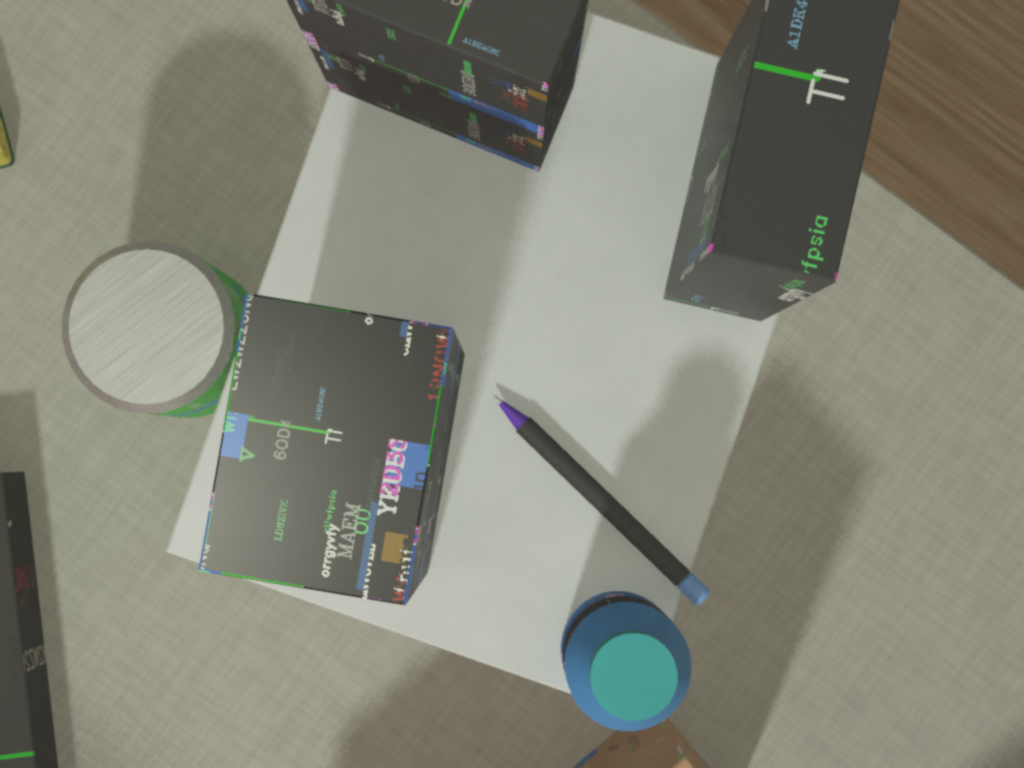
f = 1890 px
**Question:** What is the Euclidean distance between the can near (153, 329) and the pen near (606, 504)? Roughly is fine.
**Answer:** 213 millimeters

**Question:** Ranking the surface at (843, 9) and the can near (153, 329) by distance from the camera, which comes out farther?
**Answer:** the can near (153, 329)

**Question:** Distance between the surface at (124, 281) and the box near (780, 155) please
Roughly is fine.
**Answer:** 338 millimeters

**Question:** How far does the camera sit from the pen near (606, 504)? Roughly is fine.
**Answer:** 739 millimeters

**Question:** Camera distance of the surface at (192, 511)? Roughly is fine.
**Answer:** 747 millimeters

**Question:** What's the camera's distance to the box near (780, 155)? Roughly is fine.
**Answer:** 577 millimeters

**Question:** If you stretched a string from the surface at (863, 433) straight to the surface at (738, 70), how long would it be? Roughly is fine.
**Answer:** 329 millimeters

**Question:** What is the Euclidean distance between the surface at (843, 9) and the surface at (4, 145)? Roughly is fine.
**Answer:** 473 millimeters

